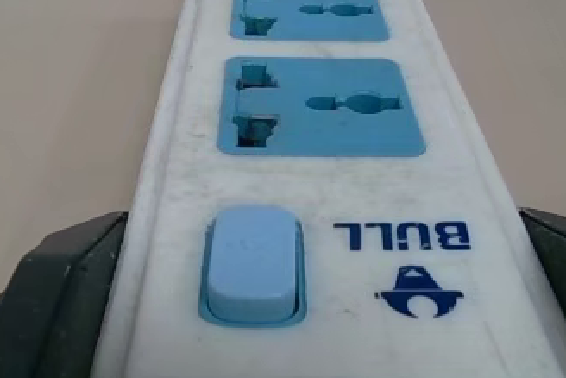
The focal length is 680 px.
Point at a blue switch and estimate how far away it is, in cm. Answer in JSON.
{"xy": [251, 287], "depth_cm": 7.7}
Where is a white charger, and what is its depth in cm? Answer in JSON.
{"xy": [335, 354], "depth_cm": 7.4}
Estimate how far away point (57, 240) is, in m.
0.09
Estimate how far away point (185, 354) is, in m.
0.07
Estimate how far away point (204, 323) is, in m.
0.08
